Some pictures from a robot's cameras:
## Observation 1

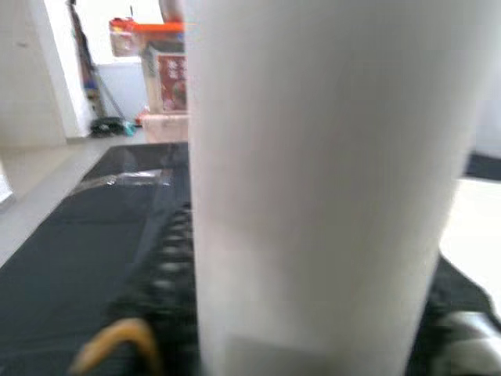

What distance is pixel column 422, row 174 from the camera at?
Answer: 42 mm
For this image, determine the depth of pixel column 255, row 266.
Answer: 49 mm
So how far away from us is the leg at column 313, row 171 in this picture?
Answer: 41 mm
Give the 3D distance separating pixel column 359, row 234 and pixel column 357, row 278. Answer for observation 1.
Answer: 8 mm
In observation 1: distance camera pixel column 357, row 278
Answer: 48 mm
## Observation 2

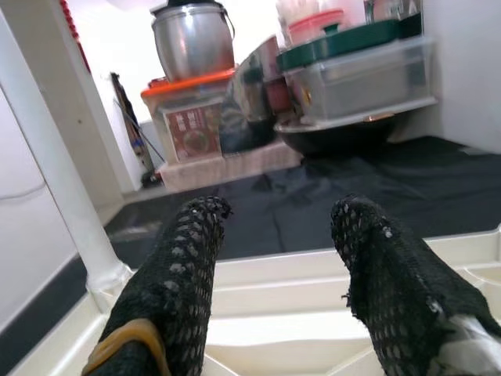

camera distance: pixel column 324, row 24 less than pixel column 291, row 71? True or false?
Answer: false
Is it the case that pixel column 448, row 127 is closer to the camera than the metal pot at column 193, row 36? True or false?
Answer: true
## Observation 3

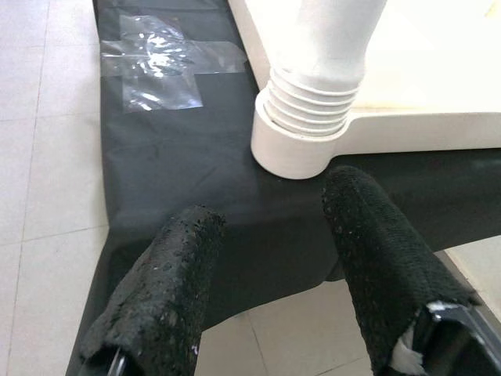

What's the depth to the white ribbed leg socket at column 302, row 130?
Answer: 167 mm
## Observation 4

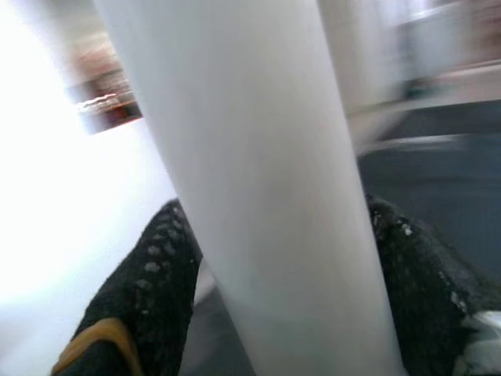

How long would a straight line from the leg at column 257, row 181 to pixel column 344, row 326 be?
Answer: 34 mm
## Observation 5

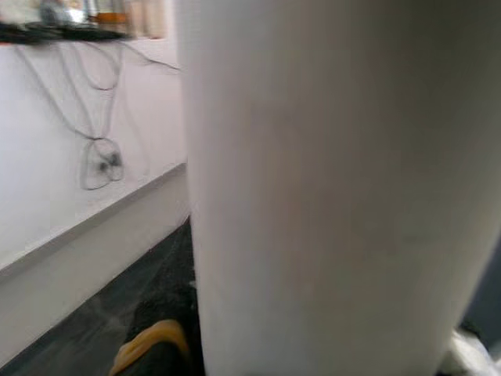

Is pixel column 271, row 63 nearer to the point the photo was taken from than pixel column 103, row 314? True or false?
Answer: true
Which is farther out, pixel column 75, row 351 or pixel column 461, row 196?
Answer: pixel column 75, row 351
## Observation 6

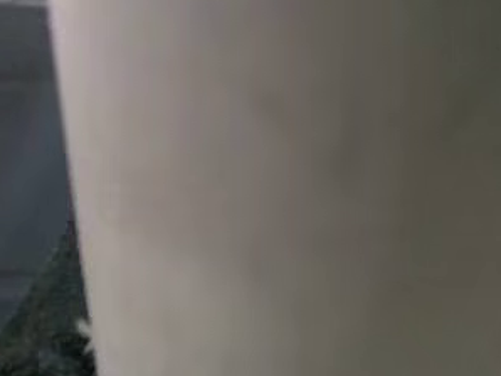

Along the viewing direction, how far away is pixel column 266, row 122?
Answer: 40 mm
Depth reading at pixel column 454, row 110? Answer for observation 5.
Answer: 40 mm
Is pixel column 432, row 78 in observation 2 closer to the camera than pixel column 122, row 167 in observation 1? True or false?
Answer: false
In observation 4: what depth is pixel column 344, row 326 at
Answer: 62 mm
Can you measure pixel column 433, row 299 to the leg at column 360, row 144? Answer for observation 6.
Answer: 11 mm
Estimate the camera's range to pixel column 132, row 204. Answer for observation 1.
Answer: 450 mm
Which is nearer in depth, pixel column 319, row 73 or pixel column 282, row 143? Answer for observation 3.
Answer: pixel column 319, row 73
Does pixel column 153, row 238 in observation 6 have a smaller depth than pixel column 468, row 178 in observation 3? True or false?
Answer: true
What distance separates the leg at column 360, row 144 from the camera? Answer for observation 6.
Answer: 39 mm
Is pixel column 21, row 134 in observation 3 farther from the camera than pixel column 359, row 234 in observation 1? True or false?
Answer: true
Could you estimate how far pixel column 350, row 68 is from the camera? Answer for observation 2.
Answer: 664 mm
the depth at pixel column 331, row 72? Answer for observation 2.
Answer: 670 mm
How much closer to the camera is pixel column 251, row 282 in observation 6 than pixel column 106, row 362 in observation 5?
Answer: 183 mm
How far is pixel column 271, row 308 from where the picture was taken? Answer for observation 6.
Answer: 46 mm
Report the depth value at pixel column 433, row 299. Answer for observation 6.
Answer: 43 mm
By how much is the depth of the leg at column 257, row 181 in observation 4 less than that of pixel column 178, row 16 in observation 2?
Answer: 926 mm
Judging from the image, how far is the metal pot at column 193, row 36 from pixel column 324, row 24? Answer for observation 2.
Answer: 415 mm
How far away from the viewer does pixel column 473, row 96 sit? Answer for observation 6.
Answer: 37 mm
